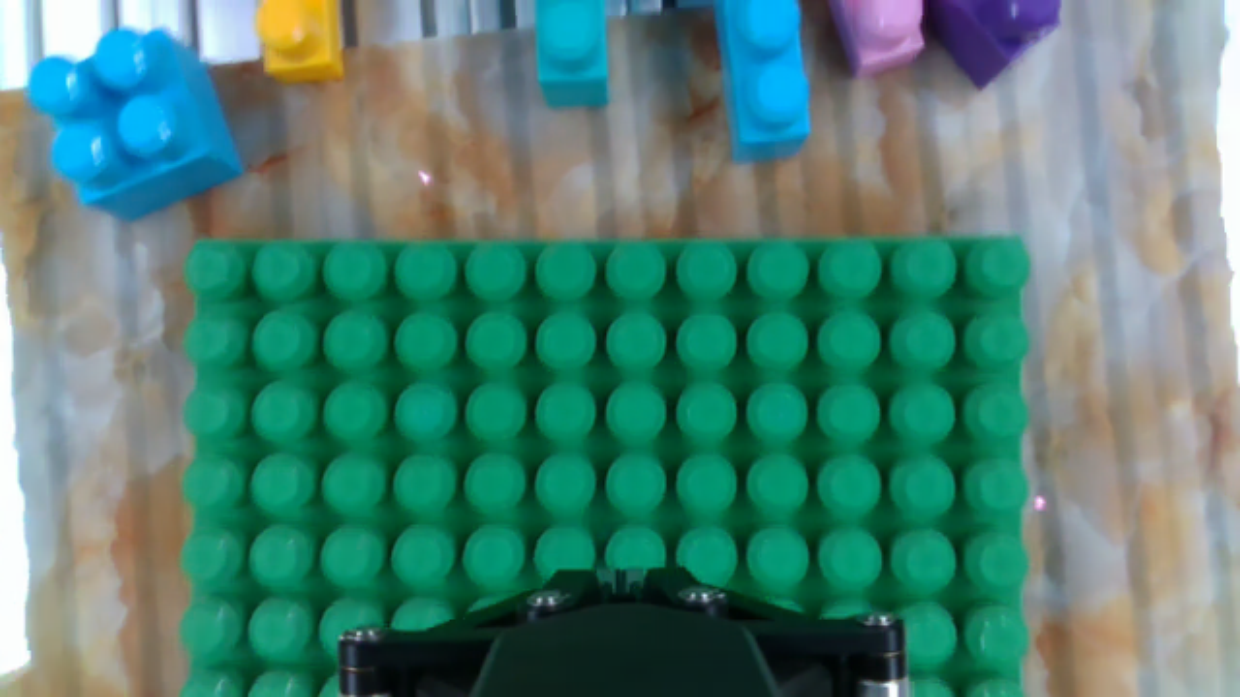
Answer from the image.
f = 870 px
Q1. Of the right or left border of the picture, which does the purple block @ 1004,35 sit nearer to?
A1. right

Q2. In image coordinates where x increases rightward, what sign, negative or positive, does the horizontal displacement from the yellow block @ 307,64 to the purple block @ 1004,35 have?
A2. positive

Q3. Suppose you tipped the photo onto its side so its top edge faced right. Which of the blue four-stud brick @ 144,151 or the purple block @ 1004,35 would sit nearer the right edge?
A3. the purple block

Q4. To look directly at the pink block @ 876,49, should a person sharing the camera's viewpoint turn left or right?
A4. right

Q5. If the yellow block @ 307,64 gets towed away from the middle of the image, which side goes last, left or right?
A5. right

Q6. Scanning the photo from its left edge to its right, does the centre come after or before the blue four-stud brick @ 144,151?
A6. after

